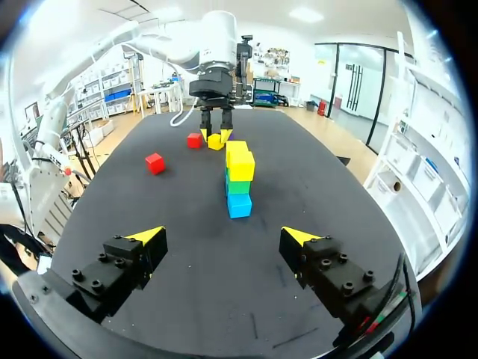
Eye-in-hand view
If a tool must reach the blue cube located at (240, 203) from the side not facing the small red cube located at (154, 162), is that left or right, from the camera's view? Answer: right
If the photo is flipped horizontally, on which side of the blue cube located at (240, 203) would the small red cube located at (154, 162) appear: right or left? Answer: right
To focus on the yellow cube located at (241, 164) instead of the small red cube located at (154, 162), should a photographer set the lens farther or nearer? Answer: nearer
Is `depth(the small red cube located at (154, 162)) - depth(the yellow cube located at (241, 164))` positive or negative? Answer: positive
